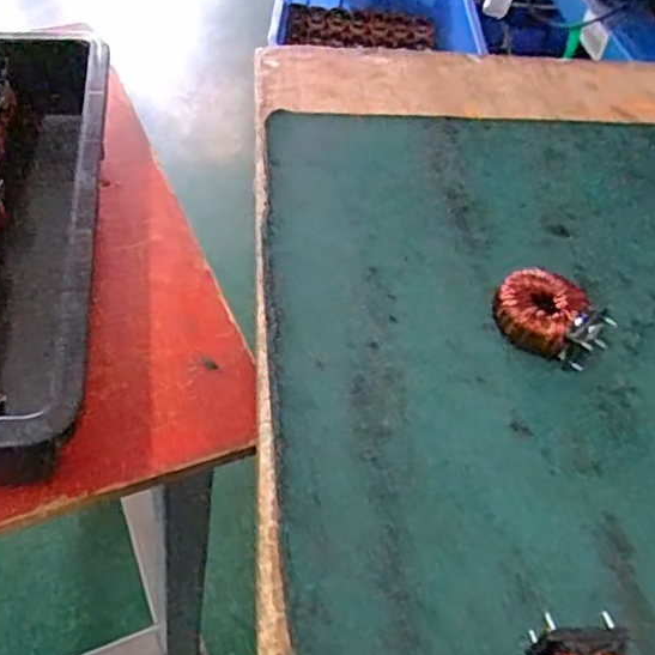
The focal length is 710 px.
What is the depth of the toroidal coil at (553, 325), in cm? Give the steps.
Endpoints: (493, 294), (606, 346)
Real span ~ 7.3 cm
Span in pixels = sqrt((606 - 493)**2 + (346 - 294)**2) = 124 px
Distance from the camera = focal length * real span / span in pixels = 710 * 7.3 / 124 = 41.8 cm
